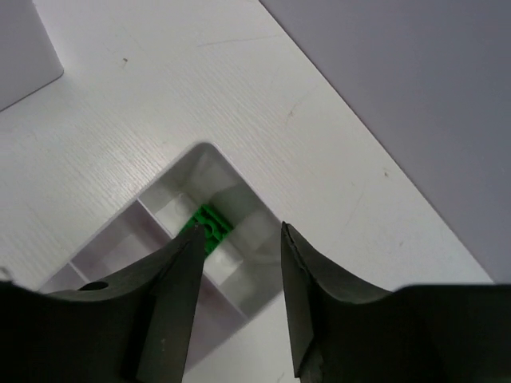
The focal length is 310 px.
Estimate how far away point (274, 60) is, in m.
0.35
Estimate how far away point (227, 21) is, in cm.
33.9
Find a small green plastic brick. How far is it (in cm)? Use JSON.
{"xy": [214, 228], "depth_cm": 25.9}
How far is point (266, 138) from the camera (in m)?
0.33
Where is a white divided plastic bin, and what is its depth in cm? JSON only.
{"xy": [214, 169], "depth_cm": 19.2}
